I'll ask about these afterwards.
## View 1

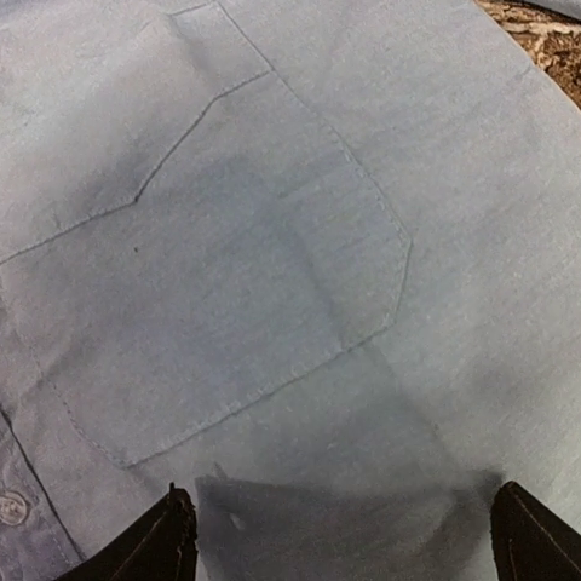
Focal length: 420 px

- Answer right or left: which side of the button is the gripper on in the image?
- Right.
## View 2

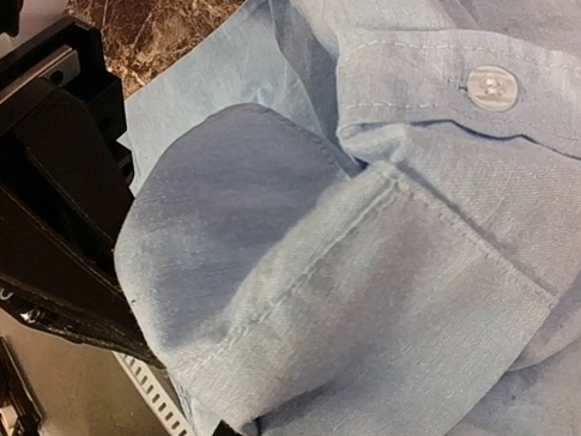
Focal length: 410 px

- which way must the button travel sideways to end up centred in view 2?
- Left.
